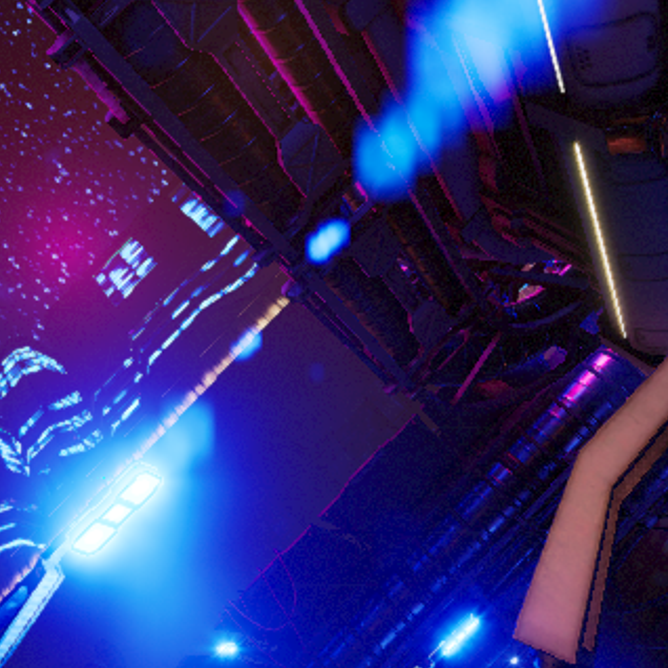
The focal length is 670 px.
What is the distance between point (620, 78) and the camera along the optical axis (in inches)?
217

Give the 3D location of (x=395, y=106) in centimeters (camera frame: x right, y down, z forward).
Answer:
(85, -327, 951)

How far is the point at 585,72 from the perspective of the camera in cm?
555

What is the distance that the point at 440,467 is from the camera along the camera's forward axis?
22.6m

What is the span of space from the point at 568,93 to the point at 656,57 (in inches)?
30.3

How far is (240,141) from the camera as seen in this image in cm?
867

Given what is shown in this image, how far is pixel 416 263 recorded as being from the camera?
12.6m

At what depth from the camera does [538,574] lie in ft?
8.25

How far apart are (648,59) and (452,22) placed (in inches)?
130

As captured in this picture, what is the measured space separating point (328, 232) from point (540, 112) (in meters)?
4.71

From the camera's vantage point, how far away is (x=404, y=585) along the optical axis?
2244cm

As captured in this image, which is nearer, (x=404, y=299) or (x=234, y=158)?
(x=234, y=158)

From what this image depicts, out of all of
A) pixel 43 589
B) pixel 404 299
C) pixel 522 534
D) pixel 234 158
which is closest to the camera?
pixel 43 589

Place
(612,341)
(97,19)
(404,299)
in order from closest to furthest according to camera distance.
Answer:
(97,19) < (612,341) < (404,299)

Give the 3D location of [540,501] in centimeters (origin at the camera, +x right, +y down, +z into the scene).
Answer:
(629, 508, 2168)

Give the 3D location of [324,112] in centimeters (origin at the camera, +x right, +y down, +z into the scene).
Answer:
(-16, -311, 924)

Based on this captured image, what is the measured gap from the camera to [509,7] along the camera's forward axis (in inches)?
267

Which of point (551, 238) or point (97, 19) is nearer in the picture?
point (97, 19)

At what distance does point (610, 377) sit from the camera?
2265cm

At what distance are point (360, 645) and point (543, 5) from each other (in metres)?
21.2

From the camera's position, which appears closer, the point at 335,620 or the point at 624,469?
the point at 624,469

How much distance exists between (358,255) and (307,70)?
3032mm

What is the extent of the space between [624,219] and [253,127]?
459 centimetres
